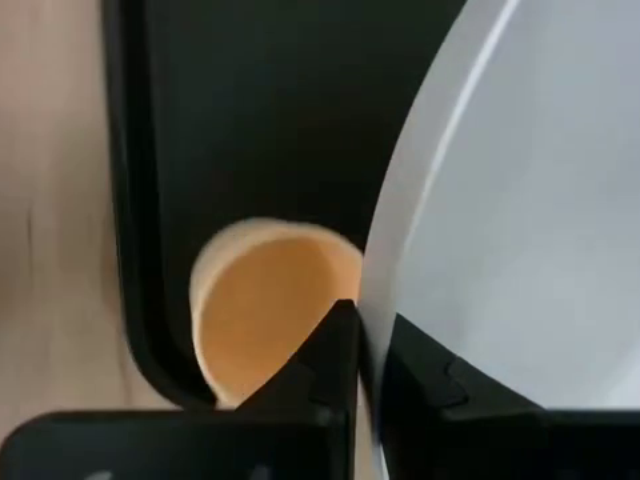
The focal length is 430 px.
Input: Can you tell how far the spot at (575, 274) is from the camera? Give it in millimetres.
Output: The camera is 136 mm from the spot at (575, 274).
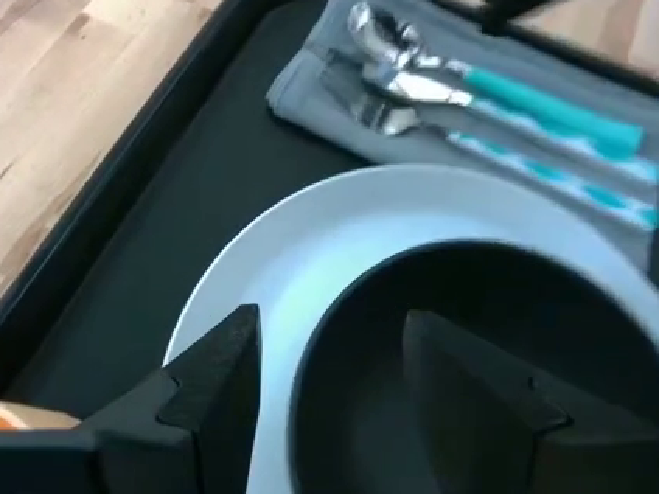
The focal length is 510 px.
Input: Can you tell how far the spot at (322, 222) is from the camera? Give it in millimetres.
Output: The camera is 298 mm from the spot at (322, 222).
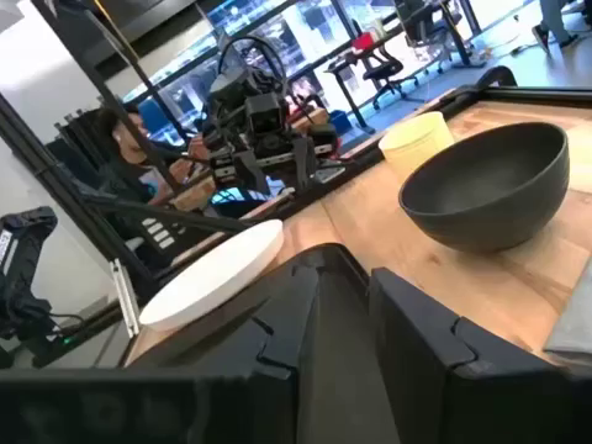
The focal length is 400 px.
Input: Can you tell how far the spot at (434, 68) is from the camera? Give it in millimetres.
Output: The camera is 4175 mm from the spot at (434, 68).
